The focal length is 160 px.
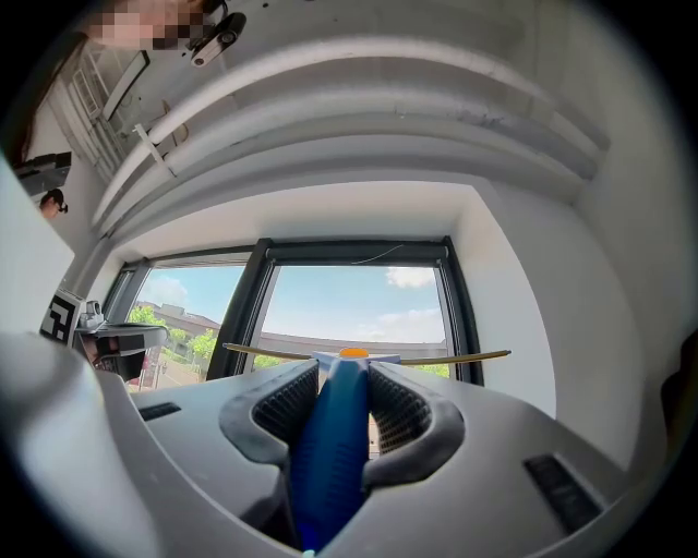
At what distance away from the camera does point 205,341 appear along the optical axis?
0.696 metres

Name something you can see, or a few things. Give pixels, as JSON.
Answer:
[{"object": "squeegee", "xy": [327, 458]}]

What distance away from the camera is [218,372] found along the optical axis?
47.2 cm

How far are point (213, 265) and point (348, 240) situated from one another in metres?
0.904

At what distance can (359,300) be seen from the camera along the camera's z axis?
716 mm

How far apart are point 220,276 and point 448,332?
1216 mm

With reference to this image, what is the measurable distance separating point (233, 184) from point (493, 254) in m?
1.082

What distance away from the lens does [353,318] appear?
68.2 centimetres

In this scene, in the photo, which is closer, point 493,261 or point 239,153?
point 493,261

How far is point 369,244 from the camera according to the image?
0.705m

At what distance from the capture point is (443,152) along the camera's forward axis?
492 millimetres

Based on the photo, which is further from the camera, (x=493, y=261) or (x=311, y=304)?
(x=311, y=304)

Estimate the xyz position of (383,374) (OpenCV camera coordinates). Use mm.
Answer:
(23, 52, 82)

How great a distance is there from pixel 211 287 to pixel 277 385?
1.103m

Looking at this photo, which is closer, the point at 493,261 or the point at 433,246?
the point at 493,261

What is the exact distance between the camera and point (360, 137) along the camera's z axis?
1.710ft

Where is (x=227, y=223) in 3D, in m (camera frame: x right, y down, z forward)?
(-0.581, -0.291, 0.708)

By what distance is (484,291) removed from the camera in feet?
1.348
